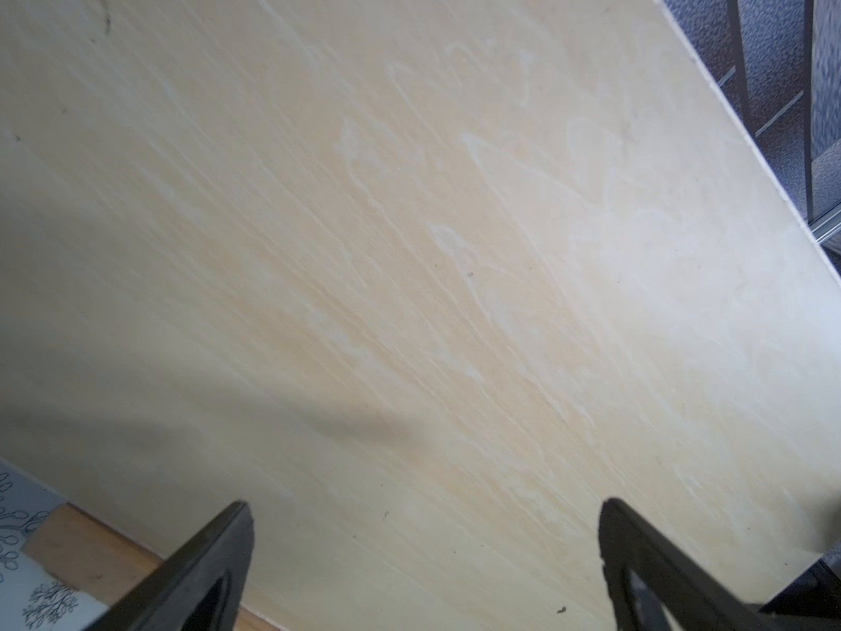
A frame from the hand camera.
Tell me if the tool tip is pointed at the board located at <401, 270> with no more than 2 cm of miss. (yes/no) No
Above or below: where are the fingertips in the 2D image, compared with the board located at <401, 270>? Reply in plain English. In the 2D image, the fingertips are below the board located at <401, 270>.
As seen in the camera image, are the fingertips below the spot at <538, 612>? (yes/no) No.
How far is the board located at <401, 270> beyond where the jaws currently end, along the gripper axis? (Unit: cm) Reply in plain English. I'd say 7.2 cm.
